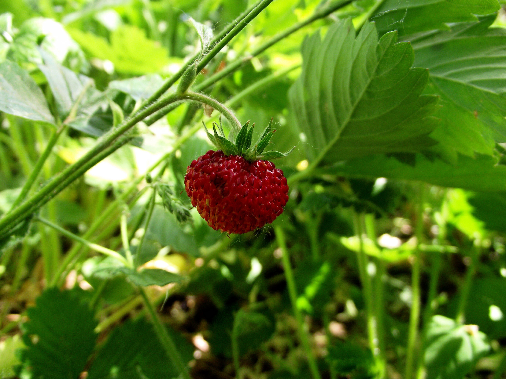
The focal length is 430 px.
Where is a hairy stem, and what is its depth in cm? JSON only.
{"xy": [86, 242], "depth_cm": 7.4}
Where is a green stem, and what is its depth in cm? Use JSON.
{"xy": [377, 292], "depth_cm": 10.8}
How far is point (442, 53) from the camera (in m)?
0.078
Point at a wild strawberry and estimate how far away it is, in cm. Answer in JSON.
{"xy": [237, 182], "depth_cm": 5.9}
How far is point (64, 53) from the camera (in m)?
0.098
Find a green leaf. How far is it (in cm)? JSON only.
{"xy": [361, 95], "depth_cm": 7.2}
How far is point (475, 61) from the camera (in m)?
0.076
